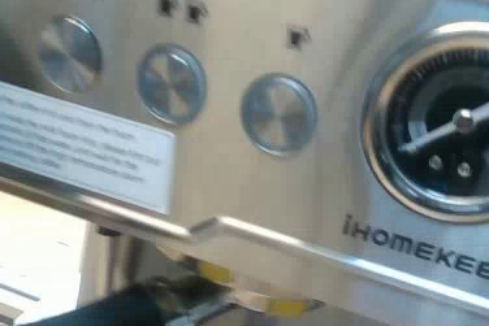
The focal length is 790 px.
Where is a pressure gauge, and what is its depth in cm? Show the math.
Location: (470, 124)
Edge pixels: (468, 22), (468, 221)
Apparent size = 221 - 22 = 199 px
True size ≈ 4.7 cm
Distance from the camera = focal length · true size / apparent size = 790 · 4.7 / 199 = 18.7 cm
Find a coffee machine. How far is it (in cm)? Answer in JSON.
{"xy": [346, 138], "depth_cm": 19.9}
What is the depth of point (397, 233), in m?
0.206
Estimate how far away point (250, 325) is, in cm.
36.9
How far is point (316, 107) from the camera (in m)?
0.199
